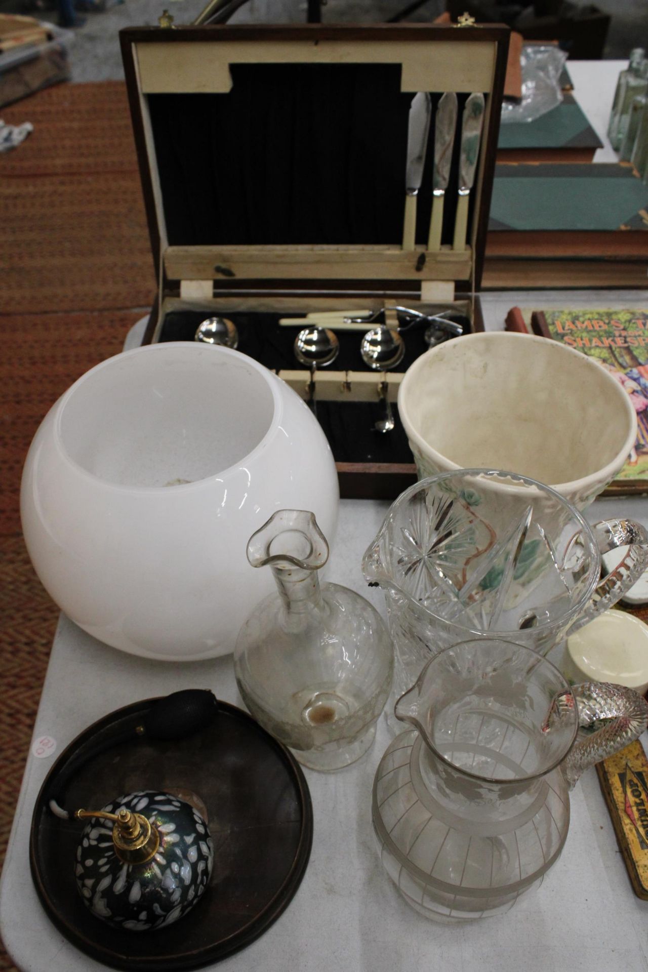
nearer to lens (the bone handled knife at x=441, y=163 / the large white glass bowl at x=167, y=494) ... large white glass bowl
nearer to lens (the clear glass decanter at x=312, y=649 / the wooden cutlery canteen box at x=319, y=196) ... clear glass decanter
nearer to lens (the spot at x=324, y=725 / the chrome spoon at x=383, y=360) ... spot at x=324, y=725
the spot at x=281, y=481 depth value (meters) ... 0.870
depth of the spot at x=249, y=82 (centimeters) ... 120.0
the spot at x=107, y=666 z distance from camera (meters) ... 0.959
